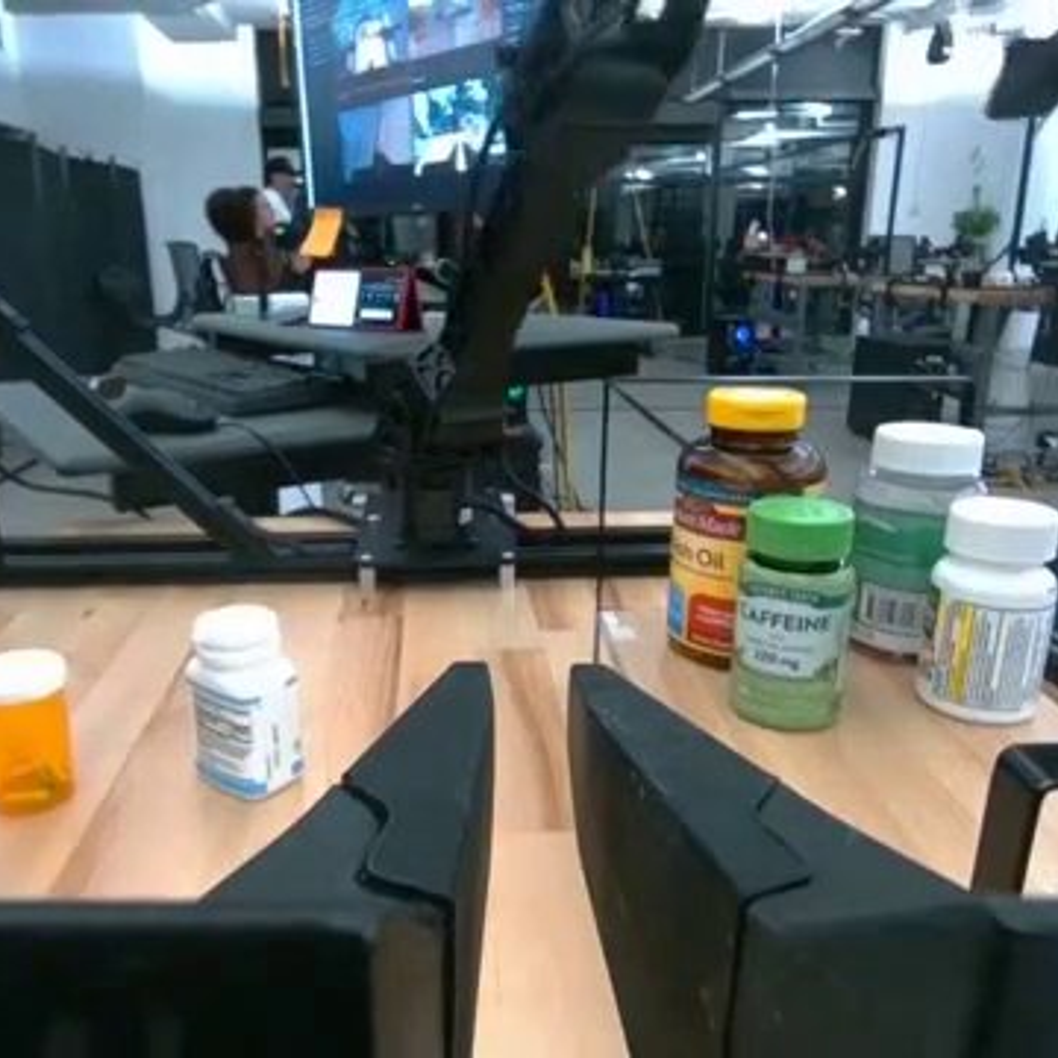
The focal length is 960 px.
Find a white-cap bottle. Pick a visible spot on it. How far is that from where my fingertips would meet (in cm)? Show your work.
Where the fingertips would meet: at (541, 695), depth: about 10.9 cm
White-cap bottle: at (994, 586), depth: about 40.8 cm
Forward = object depth - fingertip depth = 40.8 - 10.9 = 29.9 cm
Right of the fingertips: about 22.4 cm
Down from the fingertips: about 0.4 cm
Distance = sqrt(forward^2 + right^2 + down^2) = sqrt(29.9^2 + 22.4^2 + 0.4^2) = 37.4 cm
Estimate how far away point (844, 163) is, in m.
4.64
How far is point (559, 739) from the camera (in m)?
0.51
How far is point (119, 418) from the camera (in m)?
0.73
